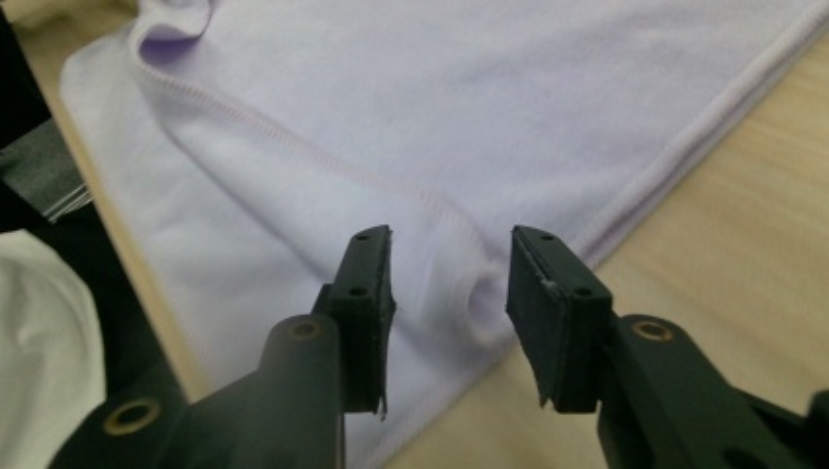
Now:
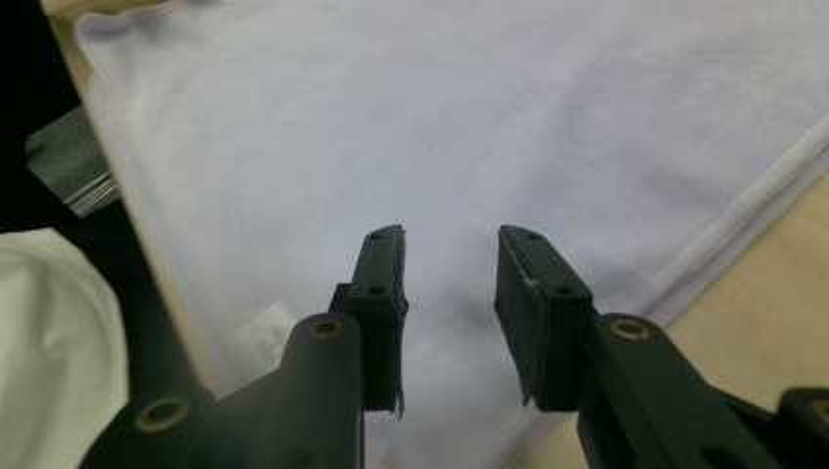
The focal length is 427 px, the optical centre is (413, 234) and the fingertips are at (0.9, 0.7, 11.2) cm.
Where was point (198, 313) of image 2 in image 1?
[176, 310]
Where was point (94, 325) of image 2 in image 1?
[70, 320]
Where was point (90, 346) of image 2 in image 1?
[66, 340]
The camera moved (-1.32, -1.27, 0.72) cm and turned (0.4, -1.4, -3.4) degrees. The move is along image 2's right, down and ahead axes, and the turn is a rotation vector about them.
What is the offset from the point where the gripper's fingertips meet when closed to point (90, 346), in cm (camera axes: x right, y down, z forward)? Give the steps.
Same point in image 1: (66, 340)
Lens distortion: small
Corrected for the turn = (66, 340) rotated by (-0.4, 1.4, 3.4) degrees = (77, 321)
Parallax in y = 321 - 346 = -25 px
Pixels from centre = 321 - 234 = 87 px
Depth = (focal length * move down - pixels from centre * move ahead) / parallax = (427 * (-1.27) - 87 * 0.72) / (-25) = (-542.29 - 62.64) / (-25) = -604.93 / (-25) = 24.2 cm
Right of the camera ≈ -18.5 cm
Down from the camera ≈ 6.5 cm
Offset = (right, down, depth) - fingertips = (-18.5, 6.5, 24.2) - (0.9, 0.7, 11.2) = (-19.4, 5.8, 13.0) cm
Would the fingertips close on that exact spot? no
